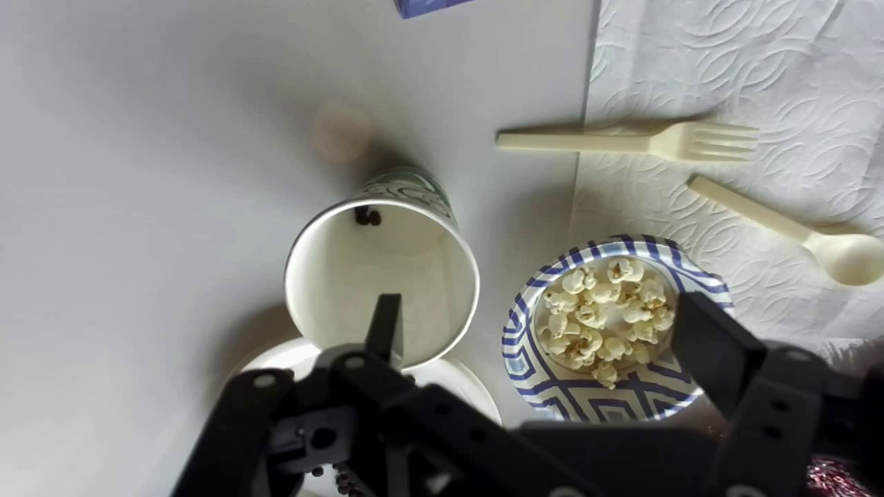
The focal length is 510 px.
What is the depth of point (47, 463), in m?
0.434
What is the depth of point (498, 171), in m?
0.317
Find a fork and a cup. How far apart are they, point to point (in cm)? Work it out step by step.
Fork: at (622, 141), depth ≈ 29.7 cm
Cup: at (387, 268), depth ≈ 32.3 cm
Difference across the image ≈ 16.0 cm
Depth difference = 32.3 - 29.7 = 2.6 cm
Straight-line distance = √(difference across the image² + depth difference²) = √(16.0² + 2.6²) = 16.2 cm
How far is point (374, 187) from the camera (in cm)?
26.5
